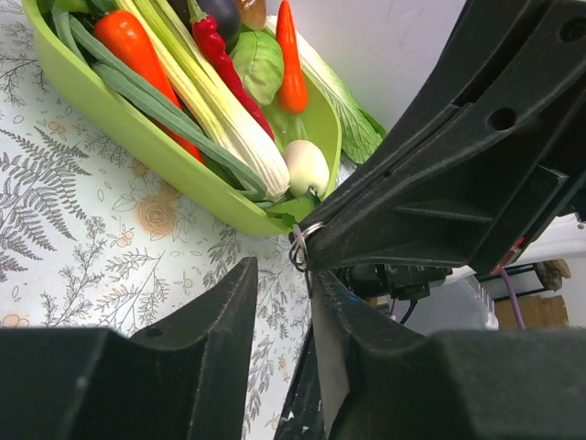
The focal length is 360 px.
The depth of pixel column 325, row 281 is 11.5 cm.
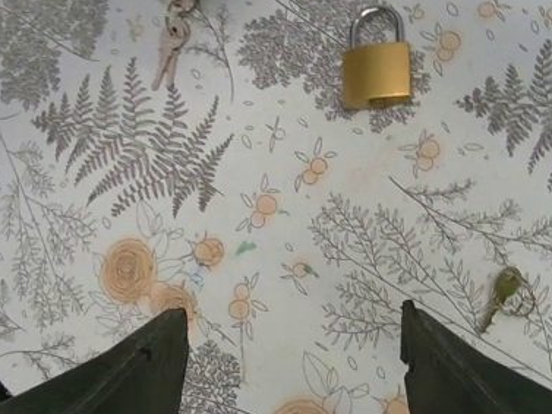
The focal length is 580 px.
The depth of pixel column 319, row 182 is 31.9 cm.
